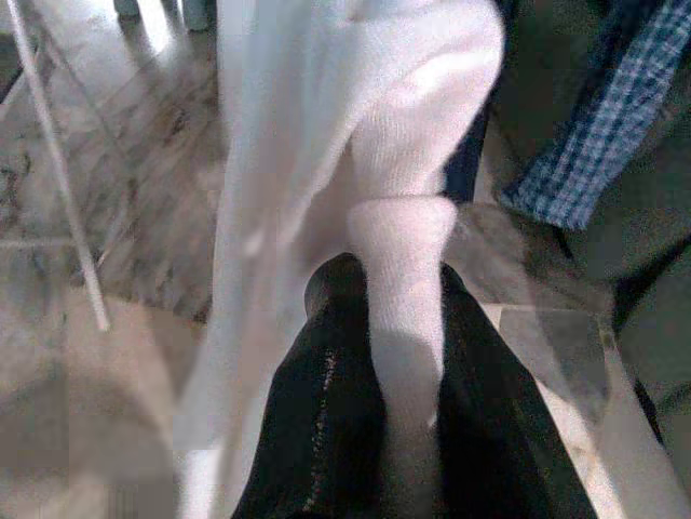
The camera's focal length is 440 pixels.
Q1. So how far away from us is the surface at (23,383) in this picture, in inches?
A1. 31.8 in

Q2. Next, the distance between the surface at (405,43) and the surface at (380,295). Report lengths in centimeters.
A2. 3.8 cm

